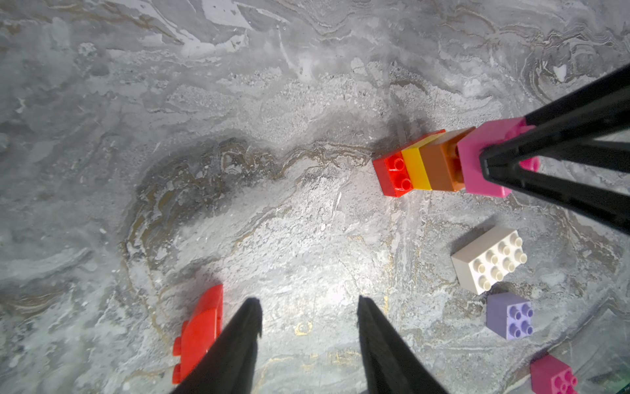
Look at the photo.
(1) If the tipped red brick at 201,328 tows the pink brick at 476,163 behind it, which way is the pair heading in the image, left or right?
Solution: Left
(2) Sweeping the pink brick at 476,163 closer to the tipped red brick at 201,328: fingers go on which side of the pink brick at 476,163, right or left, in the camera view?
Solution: Right
